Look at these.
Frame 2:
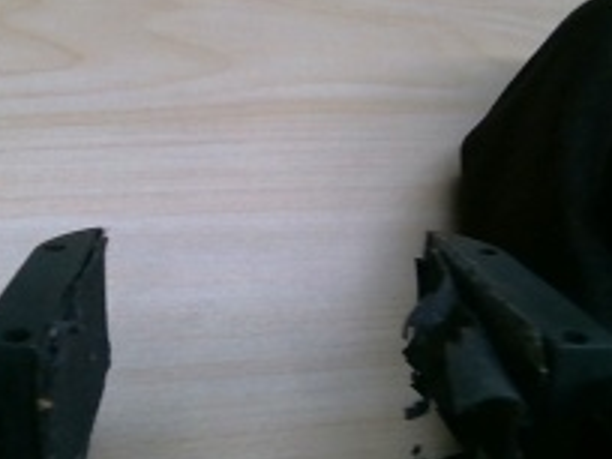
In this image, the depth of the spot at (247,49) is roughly 18.8 cm.
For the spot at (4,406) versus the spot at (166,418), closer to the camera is the spot at (4,406).
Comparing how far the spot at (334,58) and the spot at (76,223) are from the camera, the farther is the spot at (334,58).
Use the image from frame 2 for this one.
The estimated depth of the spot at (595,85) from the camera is 14.8 cm.
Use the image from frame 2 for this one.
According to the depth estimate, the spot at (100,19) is 17.6 cm from the camera.
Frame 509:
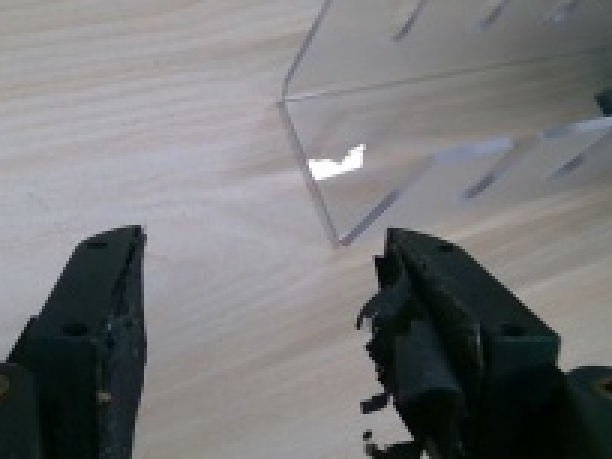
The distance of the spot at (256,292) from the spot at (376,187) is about 6.6 cm.
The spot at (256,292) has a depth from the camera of 22.2 cm.
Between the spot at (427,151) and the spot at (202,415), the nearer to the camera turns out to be the spot at (202,415).
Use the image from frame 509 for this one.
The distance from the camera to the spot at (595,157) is 26.6 cm.
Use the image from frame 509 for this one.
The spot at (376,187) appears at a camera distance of 25.6 cm.
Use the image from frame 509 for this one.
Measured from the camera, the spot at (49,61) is 23.1 cm away.
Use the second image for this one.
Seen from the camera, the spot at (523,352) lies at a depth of 7.8 cm.
